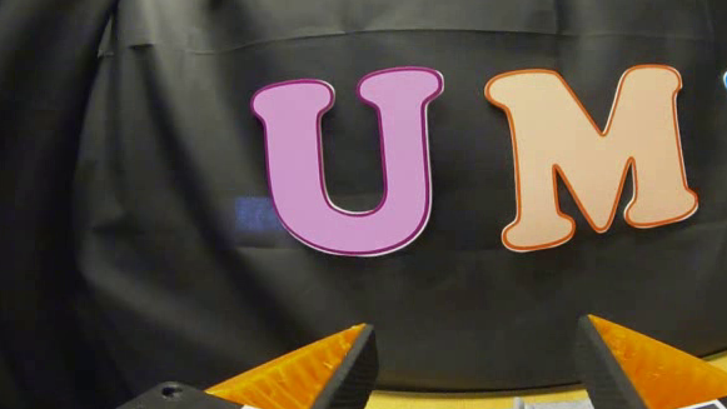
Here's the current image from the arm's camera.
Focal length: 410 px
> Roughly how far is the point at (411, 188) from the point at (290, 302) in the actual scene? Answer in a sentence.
The direct distance between the point at (411, 188) and the point at (290, 302) works out to 12.1 inches.
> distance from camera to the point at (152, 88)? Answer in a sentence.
From where the picture was taken, the point at (152, 88) is about 26.2 inches away.
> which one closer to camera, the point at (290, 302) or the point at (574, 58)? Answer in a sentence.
In the comparison between the point at (290, 302) and the point at (574, 58), the closer to the camera is the point at (574, 58).
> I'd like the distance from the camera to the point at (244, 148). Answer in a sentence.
The camera is separated from the point at (244, 148) by 25.8 inches.
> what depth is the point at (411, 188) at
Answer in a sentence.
The depth of the point at (411, 188) is 23.0 inches.
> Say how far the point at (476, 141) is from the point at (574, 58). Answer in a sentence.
As the crow flies, the point at (476, 141) to the point at (574, 58) is 9.1 inches.
